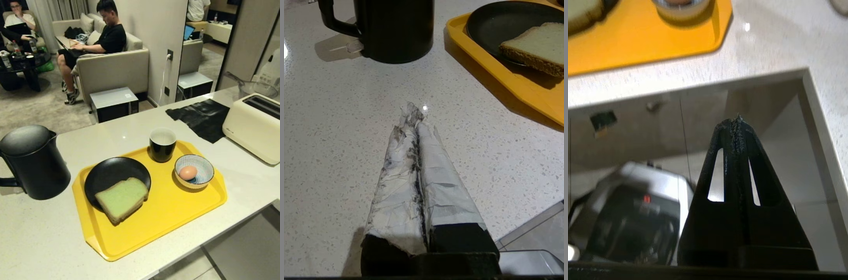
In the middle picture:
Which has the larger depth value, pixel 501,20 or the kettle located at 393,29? pixel 501,20
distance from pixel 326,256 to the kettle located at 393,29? 13.3 inches
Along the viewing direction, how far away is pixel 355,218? 11.1 inches
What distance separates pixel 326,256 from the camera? 10.0 inches
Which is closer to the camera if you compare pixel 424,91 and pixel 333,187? pixel 333,187
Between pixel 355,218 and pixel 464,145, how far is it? 6.6 inches
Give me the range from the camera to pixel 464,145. 13.8 inches
